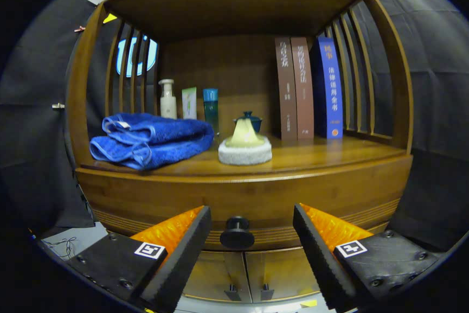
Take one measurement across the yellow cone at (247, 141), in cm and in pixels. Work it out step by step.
Real span ≈ 6.4 cm
Edge pixels: (222, 141), (269, 141)
Apparent span = 269 − 222 = 47 px
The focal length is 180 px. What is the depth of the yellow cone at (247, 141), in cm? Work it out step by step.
Depth = focal length × real span / apparent span = 180 × 6.4 / 47 = 24.5 cm
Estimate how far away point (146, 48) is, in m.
0.386
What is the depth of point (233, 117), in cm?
52.6
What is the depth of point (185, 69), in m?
0.494
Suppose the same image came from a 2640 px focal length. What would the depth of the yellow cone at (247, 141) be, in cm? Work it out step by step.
Depth = focal length × real span / apparent span = 2640 × 6.4 / 47 = 359.5 cm
